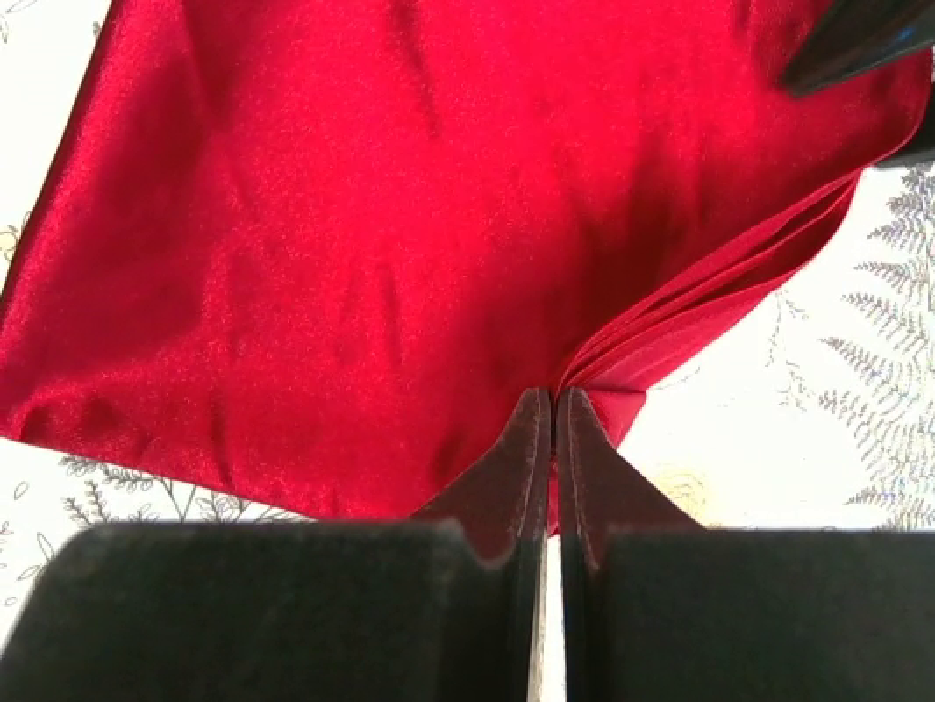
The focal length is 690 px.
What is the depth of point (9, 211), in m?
0.184
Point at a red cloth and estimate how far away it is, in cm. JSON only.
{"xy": [414, 155], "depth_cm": 20.8}
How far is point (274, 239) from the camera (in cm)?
19.9
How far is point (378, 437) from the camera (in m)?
0.212
